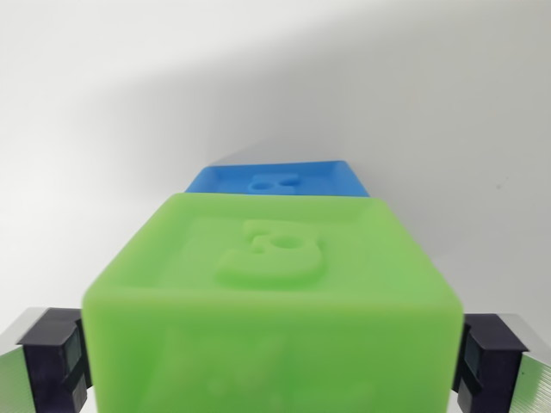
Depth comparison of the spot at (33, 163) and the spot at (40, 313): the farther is the spot at (33, 163).
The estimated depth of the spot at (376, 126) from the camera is 16cm.
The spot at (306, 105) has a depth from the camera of 15cm.
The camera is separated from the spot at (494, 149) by 16cm.
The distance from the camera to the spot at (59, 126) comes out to 16cm.
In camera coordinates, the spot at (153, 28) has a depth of 15cm.
